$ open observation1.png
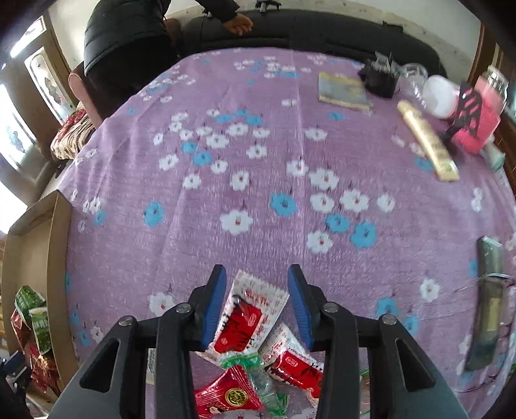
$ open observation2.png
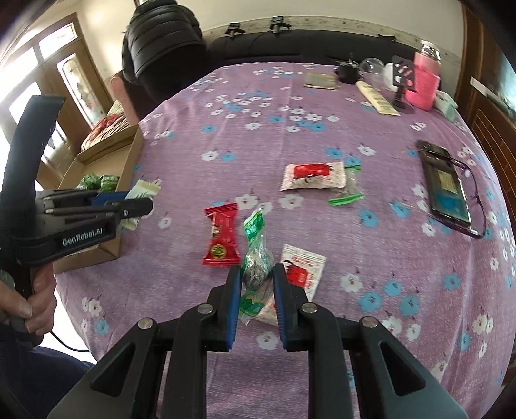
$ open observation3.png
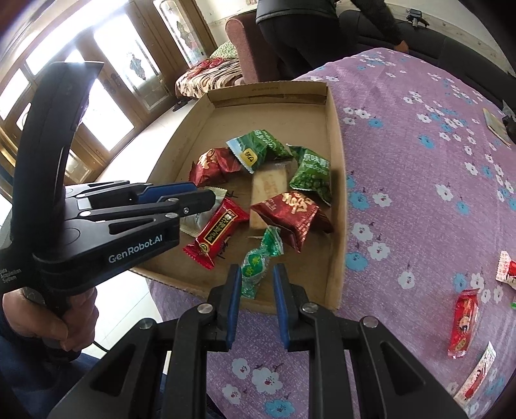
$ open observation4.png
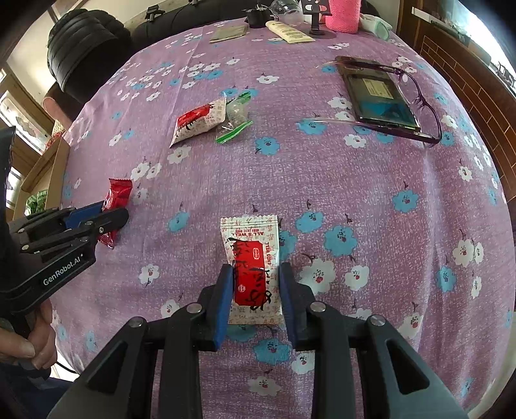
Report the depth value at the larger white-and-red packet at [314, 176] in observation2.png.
20.1 cm.

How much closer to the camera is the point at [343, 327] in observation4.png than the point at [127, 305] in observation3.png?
98.9 cm.

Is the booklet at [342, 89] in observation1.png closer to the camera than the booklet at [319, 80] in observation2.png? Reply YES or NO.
YES.

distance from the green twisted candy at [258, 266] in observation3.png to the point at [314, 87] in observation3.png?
26.3 cm.

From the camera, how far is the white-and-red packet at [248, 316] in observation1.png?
11.8 cm.

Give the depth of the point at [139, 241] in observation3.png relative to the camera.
8.2 cm.

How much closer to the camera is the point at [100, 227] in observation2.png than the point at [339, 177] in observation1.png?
6.9 cm.

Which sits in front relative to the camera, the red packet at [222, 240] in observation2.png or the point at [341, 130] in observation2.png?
The red packet at [222, 240] in observation2.png.

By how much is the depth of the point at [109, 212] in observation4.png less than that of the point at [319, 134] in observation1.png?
6.2 cm.

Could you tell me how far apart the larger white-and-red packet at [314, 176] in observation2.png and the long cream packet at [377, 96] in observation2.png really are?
30.2 cm.

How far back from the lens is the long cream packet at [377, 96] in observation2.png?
30.2 cm.

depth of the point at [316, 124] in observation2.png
28.7 cm.

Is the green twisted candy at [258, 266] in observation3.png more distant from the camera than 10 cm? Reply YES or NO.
YES.

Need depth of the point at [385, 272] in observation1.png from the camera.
13.1 cm.

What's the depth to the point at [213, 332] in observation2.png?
6.7 cm.

